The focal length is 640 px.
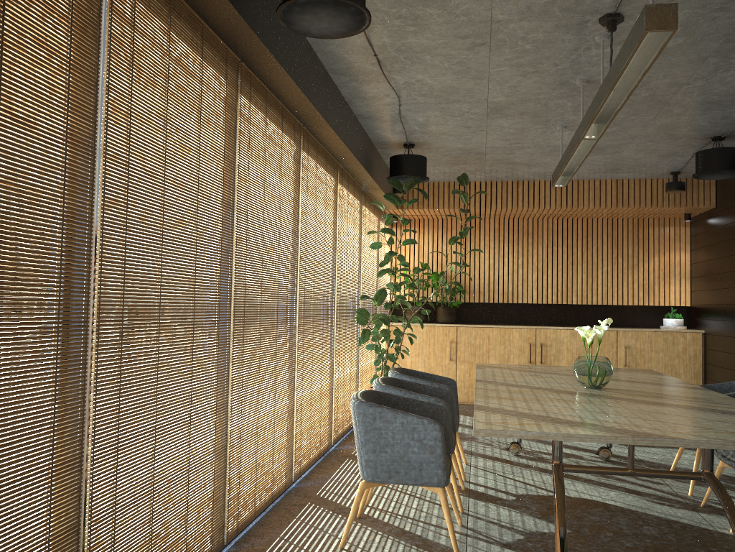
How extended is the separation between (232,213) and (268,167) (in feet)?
2.61

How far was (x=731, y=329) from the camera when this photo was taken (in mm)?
8589

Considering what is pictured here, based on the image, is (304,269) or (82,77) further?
(304,269)

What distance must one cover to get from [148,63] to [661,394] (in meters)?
4.00

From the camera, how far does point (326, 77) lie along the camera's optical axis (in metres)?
5.32

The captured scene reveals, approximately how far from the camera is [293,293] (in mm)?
5282

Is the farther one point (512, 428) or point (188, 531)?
point (188, 531)

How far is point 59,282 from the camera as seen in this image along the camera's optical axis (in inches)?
92.0

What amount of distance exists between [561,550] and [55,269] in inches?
108

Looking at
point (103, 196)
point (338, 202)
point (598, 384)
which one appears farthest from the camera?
point (338, 202)

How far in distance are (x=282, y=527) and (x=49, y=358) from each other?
258 cm

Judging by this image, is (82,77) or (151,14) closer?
(82,77)

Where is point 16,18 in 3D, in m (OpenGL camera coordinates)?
(-1.17, 0.85, -2.11)

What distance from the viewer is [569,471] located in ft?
12.3

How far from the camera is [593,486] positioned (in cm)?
553

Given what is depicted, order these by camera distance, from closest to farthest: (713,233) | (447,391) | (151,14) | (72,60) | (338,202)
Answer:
(72,60) < (151,14) < (447,391) < (338,202) < (713,233)

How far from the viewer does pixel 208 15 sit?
135 inches

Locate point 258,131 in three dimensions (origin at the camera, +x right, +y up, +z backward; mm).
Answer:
(-755, 1004, -4419)

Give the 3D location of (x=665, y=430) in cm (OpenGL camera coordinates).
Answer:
(150, -78, -320)

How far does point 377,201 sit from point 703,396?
4.87m

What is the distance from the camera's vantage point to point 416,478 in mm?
3951

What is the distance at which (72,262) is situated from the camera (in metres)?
2.42

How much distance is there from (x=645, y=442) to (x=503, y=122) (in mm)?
4416
